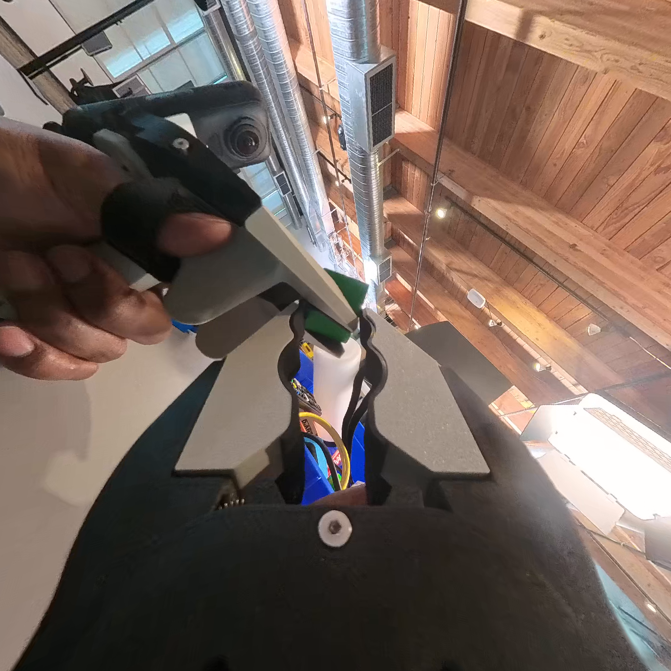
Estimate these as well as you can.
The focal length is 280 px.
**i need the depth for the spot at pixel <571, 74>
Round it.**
About 6 feet.

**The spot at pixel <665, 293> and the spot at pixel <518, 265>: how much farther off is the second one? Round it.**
4 feet.

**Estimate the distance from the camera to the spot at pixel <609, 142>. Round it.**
Somewhere near 6 feet.

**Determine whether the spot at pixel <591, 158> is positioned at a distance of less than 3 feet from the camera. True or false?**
false

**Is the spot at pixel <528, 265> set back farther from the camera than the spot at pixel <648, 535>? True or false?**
true

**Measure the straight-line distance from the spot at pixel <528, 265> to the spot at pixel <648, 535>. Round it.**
11 feet or so.

